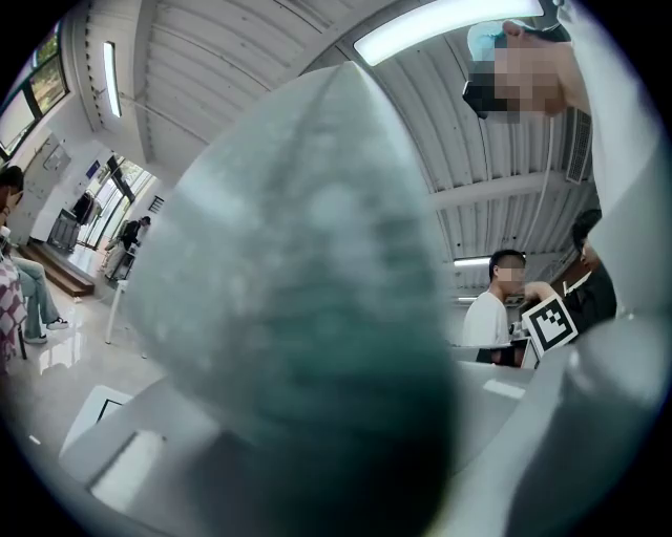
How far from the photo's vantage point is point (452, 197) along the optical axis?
1.609 m

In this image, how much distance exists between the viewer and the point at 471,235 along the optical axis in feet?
7.262

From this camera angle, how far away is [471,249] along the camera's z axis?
8.257 feet

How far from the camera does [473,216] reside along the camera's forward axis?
6.172 feet

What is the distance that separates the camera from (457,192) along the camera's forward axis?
5.106 ft

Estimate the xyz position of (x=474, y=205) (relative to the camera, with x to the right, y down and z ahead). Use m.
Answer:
(1.948, -0.862, 1.711)

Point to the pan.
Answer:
(306, 294)

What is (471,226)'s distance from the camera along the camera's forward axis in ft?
6.693

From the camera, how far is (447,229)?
230.1 centimetres

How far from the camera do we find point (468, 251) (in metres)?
2.602
